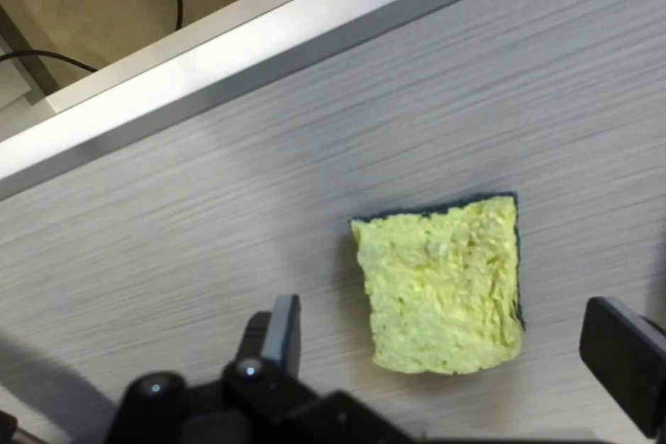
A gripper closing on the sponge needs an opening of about 48 millimetres.
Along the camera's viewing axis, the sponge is 164 millimetres out.
